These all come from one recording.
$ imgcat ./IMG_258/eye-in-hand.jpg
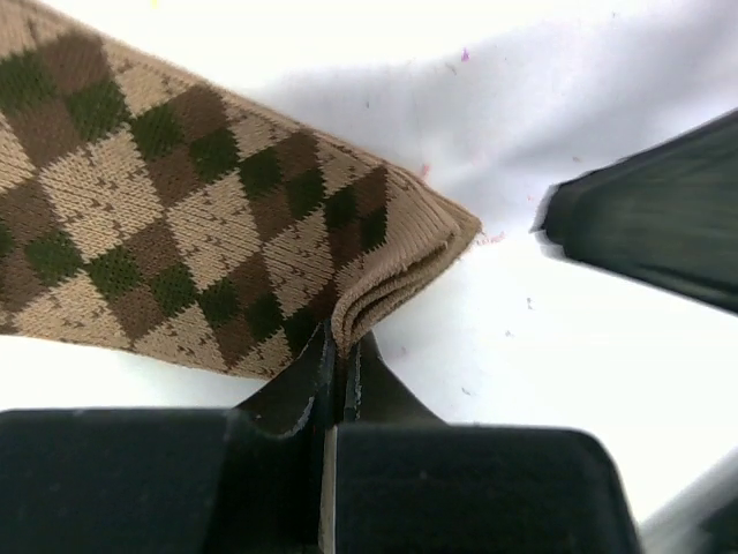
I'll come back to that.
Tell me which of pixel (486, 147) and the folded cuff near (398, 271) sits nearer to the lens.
The folded cuff near (398, 271).
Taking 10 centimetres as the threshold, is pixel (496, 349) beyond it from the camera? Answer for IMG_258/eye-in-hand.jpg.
Yes.
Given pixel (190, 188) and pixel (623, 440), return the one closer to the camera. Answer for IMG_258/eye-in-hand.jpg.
Pixel (190, 188).
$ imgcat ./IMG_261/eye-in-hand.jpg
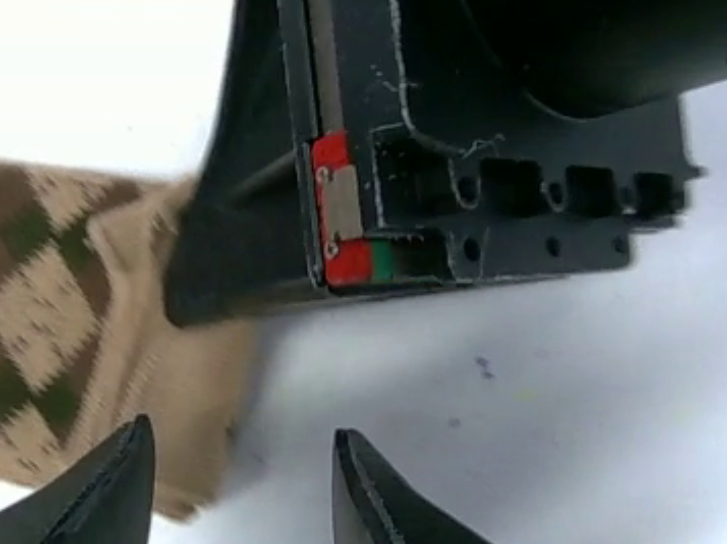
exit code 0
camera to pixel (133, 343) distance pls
~19.3 centimetres.
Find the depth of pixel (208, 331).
~19.3 centimetres.
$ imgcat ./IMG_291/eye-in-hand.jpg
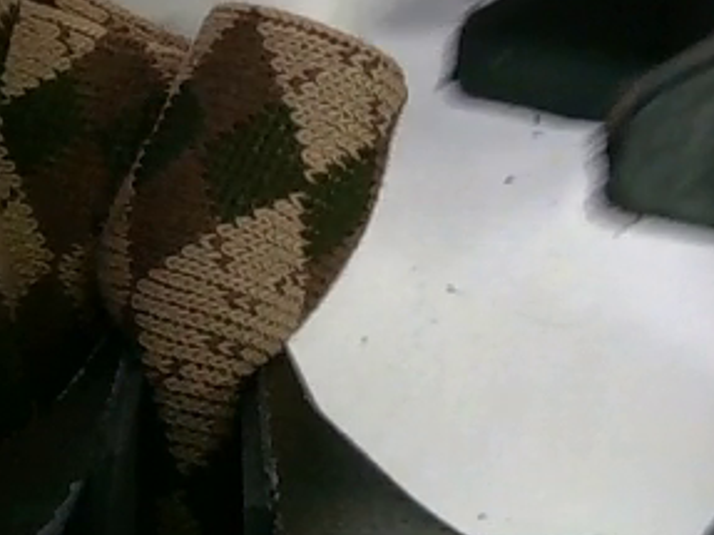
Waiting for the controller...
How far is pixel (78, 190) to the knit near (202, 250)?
~2.9 centimetres.
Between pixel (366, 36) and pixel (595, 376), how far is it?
~13.6 centimetres.
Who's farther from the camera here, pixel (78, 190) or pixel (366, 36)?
Pixel (366, 36).
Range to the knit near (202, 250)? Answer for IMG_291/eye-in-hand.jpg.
~11.7 centimetres.
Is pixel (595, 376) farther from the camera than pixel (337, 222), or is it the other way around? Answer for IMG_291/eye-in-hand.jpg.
Pixel (595, 376).
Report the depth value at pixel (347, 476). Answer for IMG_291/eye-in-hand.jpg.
~8.9 centimetres.
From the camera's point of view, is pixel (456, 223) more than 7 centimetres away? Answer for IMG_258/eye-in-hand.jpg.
Yes.
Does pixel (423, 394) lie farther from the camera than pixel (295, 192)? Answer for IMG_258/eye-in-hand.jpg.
Yes.
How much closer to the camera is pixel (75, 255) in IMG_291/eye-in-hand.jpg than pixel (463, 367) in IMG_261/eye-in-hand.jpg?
7.0 centimetres.
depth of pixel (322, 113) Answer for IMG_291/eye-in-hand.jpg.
~12.0 centimetres.
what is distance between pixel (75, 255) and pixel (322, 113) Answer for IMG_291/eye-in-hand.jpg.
~4.4 centimetres.
